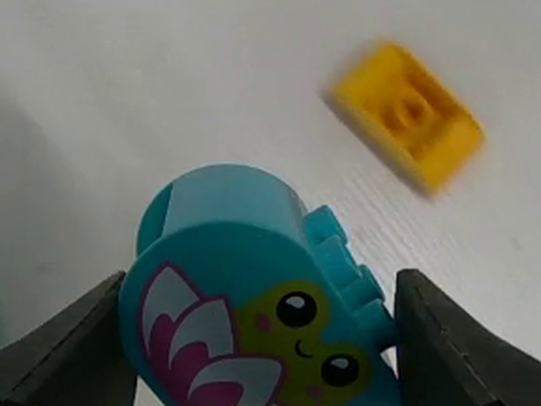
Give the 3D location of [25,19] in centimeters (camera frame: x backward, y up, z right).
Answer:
(-31.7, 7.8, -10.4)

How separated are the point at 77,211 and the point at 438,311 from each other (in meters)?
0.22

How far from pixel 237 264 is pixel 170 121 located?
0.20 metres

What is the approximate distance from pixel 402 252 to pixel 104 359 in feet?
0.69

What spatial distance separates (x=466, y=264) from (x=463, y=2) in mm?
115

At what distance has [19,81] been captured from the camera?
0.31m

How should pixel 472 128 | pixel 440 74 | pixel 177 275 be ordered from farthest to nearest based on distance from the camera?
pixel 440 74 > pixel 472 128 > pixel 177 275

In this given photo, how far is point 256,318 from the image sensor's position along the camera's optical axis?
0.12m

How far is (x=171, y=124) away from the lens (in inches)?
12.36

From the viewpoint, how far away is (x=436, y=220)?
31.4 centimetres

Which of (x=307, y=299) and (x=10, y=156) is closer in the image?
(x=307, y=299)

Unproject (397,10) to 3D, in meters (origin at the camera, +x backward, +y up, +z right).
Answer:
(-0.324, 0.085, 0.056)

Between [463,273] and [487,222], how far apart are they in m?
0.02

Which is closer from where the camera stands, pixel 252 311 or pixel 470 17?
pixel 252 311

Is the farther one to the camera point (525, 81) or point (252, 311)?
point (525, 81)

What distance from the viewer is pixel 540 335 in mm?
310

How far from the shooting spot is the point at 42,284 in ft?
1.00

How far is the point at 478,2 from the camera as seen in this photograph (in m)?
0.33

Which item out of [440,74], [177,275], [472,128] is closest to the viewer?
[177,275]

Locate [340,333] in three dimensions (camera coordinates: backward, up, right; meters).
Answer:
(-0.125, -0.022, 0.012)

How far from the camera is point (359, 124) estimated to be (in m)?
0.32

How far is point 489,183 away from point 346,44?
0.282 feet

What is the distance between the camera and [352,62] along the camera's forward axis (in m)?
0.32
